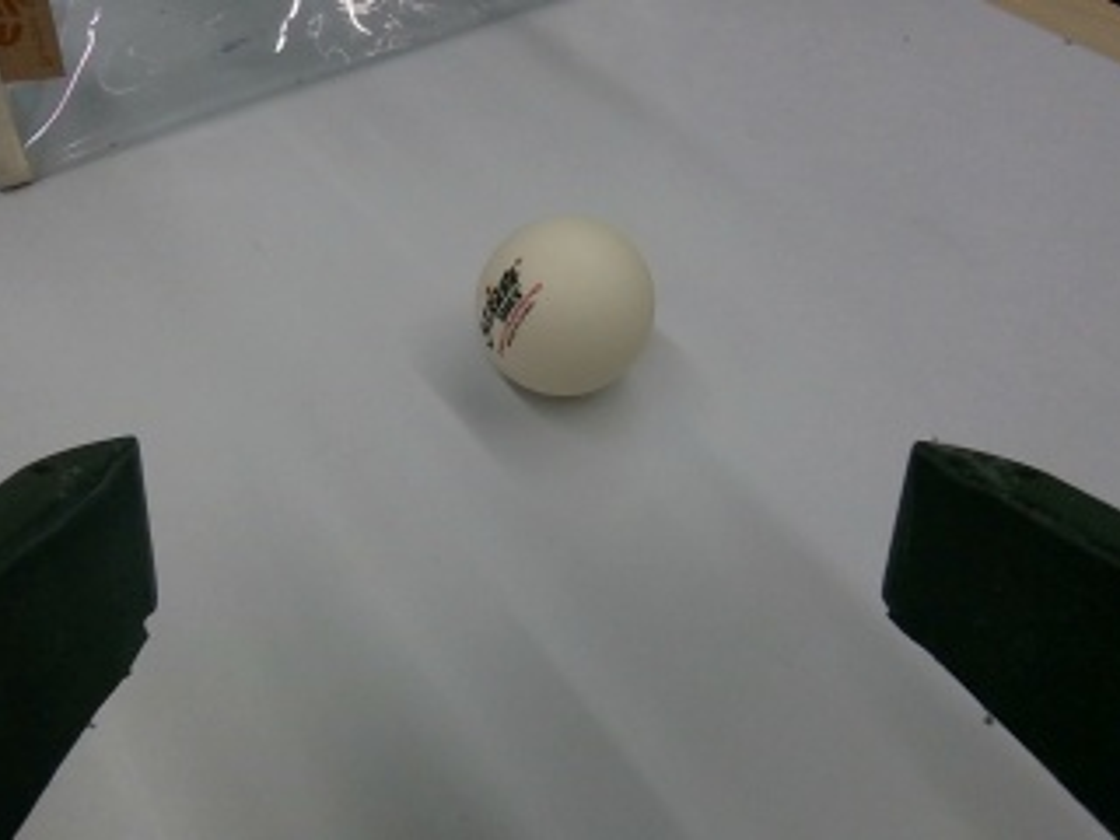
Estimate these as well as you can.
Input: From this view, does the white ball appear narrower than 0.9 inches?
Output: no
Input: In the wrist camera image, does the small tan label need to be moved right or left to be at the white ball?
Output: right
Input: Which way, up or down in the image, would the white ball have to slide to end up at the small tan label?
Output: up
